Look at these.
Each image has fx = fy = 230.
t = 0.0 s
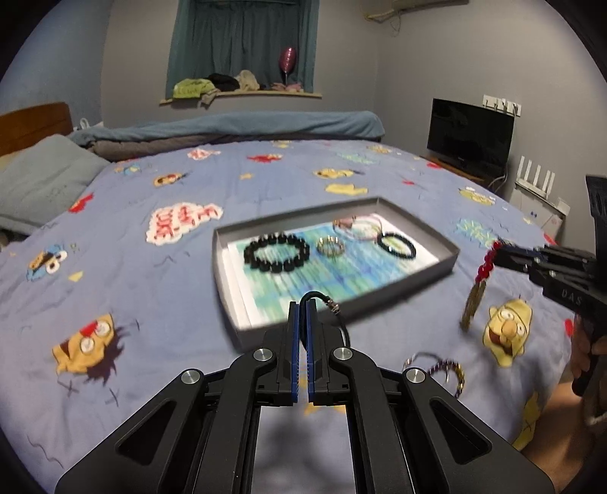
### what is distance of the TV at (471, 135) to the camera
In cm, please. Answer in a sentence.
The z-distance from the camera to the TV at (471, 135) is 114.9 centimetres.

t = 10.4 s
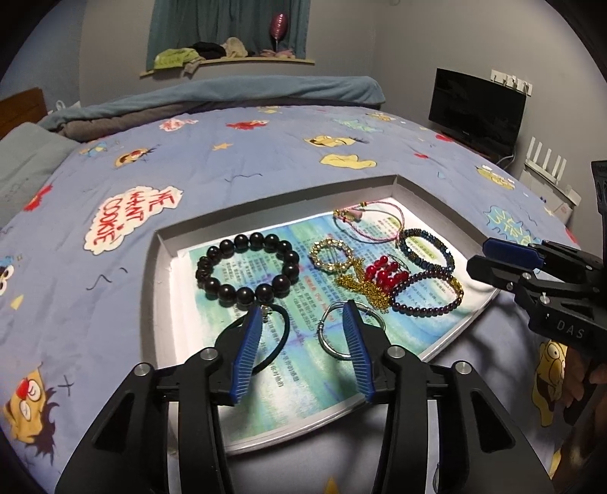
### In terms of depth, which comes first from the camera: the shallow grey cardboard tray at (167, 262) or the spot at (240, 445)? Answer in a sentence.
Looking at the shallow grey cardboard tray at (167, 262) and the spot at (240, 445), the camera sits closer to the spot at (240, 445).

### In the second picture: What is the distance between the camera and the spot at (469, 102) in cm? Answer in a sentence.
The spot at (469, 102) has a depth from the camera of 99.6 centimetres.

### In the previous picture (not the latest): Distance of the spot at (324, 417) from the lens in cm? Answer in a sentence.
Along the camera's viewing axis, the spot at (324, 417) is 14.9 centimetres out.

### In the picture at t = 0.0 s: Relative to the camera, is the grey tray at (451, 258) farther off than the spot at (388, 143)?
nope

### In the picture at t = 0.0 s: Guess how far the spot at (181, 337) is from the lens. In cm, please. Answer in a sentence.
The spot at (181, 337) lies at roughly 19.6 centimetres from the camera.

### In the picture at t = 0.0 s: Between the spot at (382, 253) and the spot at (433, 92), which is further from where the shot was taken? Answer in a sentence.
Between the spot at (433, 92) and the spot at (382, 253), the greater distance from the camera belongs to the spot at (433, 92).

